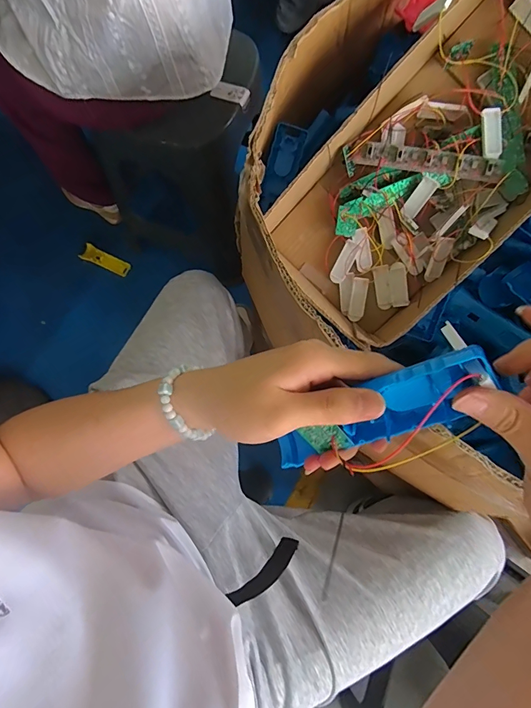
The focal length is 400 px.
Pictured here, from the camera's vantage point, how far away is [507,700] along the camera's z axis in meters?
0.23

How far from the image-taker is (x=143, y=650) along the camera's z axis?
0.26 meters

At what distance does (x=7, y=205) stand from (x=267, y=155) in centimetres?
105.7

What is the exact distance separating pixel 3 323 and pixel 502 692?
1.44 m

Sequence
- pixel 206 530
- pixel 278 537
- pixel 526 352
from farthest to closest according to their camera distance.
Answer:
1. pixel 278 537
2. pixel 206 530
3. pixel 526 352

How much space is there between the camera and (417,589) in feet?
1.60

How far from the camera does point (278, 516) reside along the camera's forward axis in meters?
0.56

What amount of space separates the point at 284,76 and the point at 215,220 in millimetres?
691

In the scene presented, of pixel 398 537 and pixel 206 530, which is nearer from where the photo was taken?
pixel 206 530

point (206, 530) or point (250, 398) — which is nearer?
point (250, 398)

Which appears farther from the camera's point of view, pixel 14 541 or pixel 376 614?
pixel 376 614

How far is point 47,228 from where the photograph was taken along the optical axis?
1225 millimetres

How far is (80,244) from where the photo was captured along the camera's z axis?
4.011 ft

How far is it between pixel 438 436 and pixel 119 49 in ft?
2.12

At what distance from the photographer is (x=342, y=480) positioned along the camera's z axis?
3.396 feet

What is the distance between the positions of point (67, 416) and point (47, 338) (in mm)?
1026

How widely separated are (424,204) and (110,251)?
990 millimetres

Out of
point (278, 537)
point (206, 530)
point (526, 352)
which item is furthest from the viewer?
point (278, 537)

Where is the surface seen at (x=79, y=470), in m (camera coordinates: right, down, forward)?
(-0.156, 0.097, 0.335)

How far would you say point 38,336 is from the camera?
123.1cm

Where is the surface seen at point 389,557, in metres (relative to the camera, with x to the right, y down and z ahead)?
(0.157, 0.258, 0.508)

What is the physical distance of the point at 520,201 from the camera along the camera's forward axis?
0.46m

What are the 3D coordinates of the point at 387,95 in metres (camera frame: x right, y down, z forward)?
(0.138, -0.294, 0.457)
